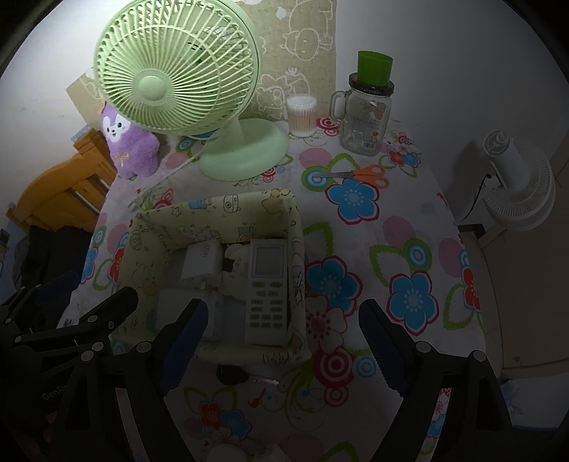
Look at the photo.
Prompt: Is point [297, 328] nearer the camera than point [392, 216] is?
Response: yes

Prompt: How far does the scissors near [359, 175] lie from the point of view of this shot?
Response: 334 mm

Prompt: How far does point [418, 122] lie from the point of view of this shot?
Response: 415 mm

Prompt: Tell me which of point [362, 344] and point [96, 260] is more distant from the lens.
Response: point [96, 260]

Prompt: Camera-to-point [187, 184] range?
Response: 367 mm

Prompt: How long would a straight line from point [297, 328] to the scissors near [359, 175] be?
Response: 277 mm

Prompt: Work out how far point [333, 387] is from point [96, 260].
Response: 462 mm

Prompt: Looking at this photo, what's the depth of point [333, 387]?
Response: 207 mm

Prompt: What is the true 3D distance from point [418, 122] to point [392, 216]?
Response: 346 mm

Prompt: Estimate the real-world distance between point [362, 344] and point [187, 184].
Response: 379 mm

